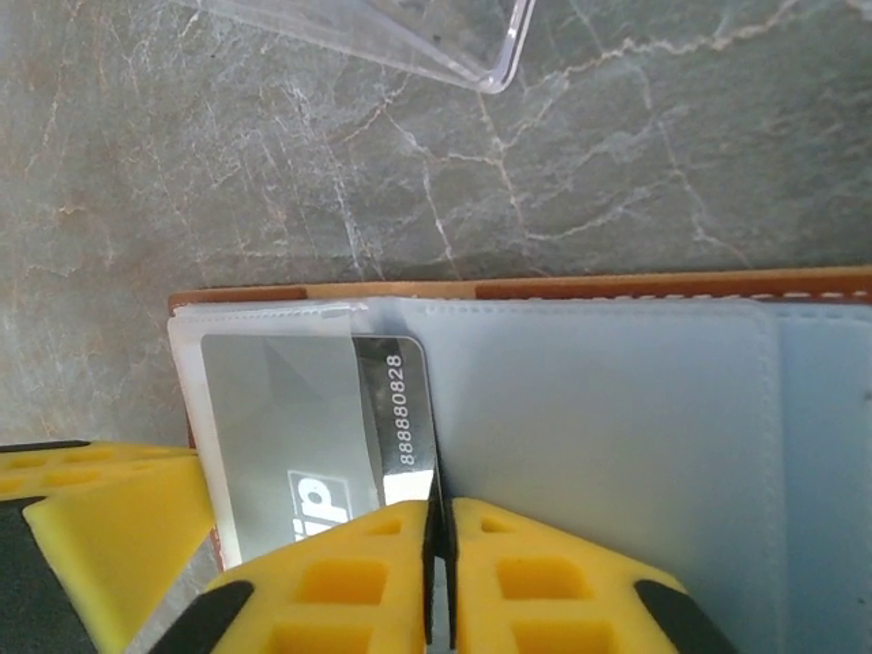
The TCP must translate sideways to align with the grey card @ x=315, y=408, by 2.4 centimeters to the left.
Moving straight along its axis, the tool tip reaches the level of the grey card @ x=315, y=408 after 1.4 centimeters.
